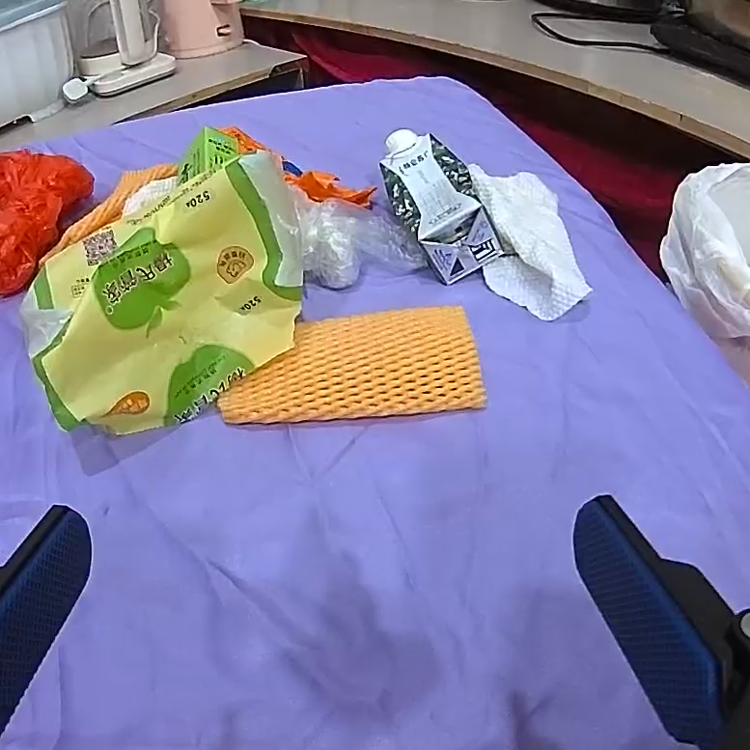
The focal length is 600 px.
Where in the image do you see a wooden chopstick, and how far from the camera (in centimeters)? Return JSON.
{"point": null, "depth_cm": null}
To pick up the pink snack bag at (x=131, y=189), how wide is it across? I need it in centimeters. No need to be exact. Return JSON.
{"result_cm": null}
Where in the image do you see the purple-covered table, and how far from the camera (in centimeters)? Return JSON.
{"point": [326, 573], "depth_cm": 24}
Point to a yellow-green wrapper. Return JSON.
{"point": [172, 303]}
